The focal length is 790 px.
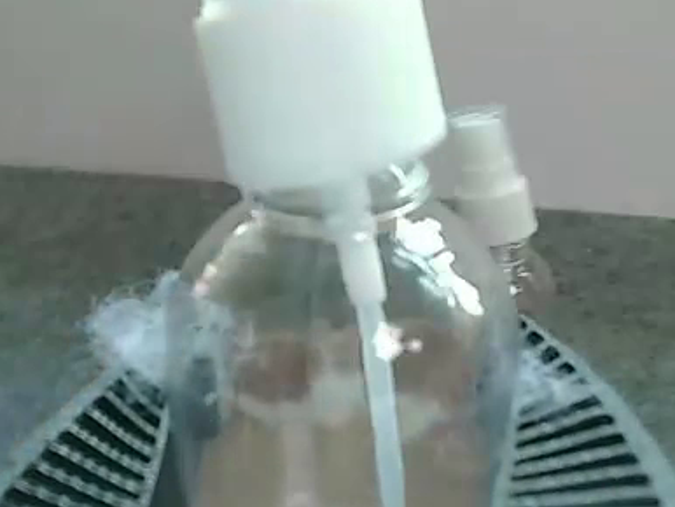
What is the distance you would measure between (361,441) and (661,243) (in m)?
0.366

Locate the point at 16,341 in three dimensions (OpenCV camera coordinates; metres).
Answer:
(-0.155, 0.043, 0.373)

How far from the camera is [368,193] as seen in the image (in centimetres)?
8.9

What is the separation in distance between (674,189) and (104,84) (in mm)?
322

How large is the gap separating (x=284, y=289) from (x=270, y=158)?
0.053ft

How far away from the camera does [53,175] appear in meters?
0.492

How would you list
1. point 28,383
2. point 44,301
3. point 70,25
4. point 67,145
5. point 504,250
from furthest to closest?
point 67,145 → point 70,25 → point 44,301 → point 28,383 → point 504,250

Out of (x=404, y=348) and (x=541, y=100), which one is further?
(x=541, y=100)

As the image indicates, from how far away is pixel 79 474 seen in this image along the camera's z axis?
0.094m

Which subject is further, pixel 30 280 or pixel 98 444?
pixel 30 280

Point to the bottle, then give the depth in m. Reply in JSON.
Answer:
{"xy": [301, 460], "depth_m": 0.097}

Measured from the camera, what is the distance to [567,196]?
444mm

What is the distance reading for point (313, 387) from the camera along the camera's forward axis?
94 millimetres

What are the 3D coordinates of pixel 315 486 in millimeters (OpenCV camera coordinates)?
(-3, 29, 99)

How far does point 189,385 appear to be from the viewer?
0.102 metres

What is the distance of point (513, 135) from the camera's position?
0.428 metres

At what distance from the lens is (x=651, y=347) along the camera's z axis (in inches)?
14.33

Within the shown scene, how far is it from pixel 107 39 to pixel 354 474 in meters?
0.398
